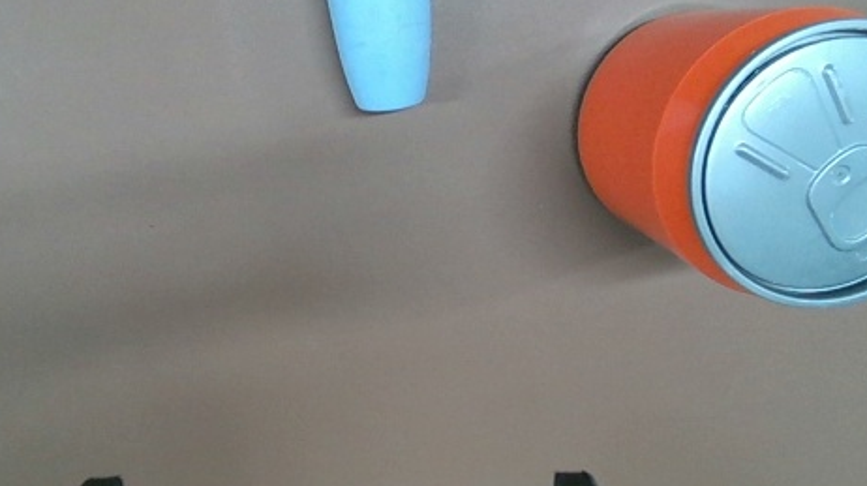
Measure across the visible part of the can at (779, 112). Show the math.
True size ~ 16.6 cm
Edge pixels: (779, 10), (779, 301)
Apparent size = 301 - 10 = 291 px
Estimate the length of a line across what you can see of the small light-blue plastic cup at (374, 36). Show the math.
True size ~ 6.8 cm
Edge pixels: (337, 41), (430, 30)
Apparent size = sqrt((430 - 337)**2 + (41 - 30)**2) = 94 px
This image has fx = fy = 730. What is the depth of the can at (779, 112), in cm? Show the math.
Depth = focal length * true size / apparent size = 730 * 16.6 / 291 = 41.6 cm
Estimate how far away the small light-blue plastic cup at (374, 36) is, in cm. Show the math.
Depth = focal length * true size / apparent size = 730 * 6.8 / 94 = 52.8 cm
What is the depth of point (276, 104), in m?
0.585
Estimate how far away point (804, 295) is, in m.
0.424
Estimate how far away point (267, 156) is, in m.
0.595
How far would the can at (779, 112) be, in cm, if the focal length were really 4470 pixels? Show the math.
Depth = focal length * true size / apparent size = 4470 * 16.6 / 291 = 255.0 cm
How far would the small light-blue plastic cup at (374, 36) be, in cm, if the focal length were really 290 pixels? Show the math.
Depth = focal length * true size / apparent size = 290 * 6.8 / 94 = 21.0 cm
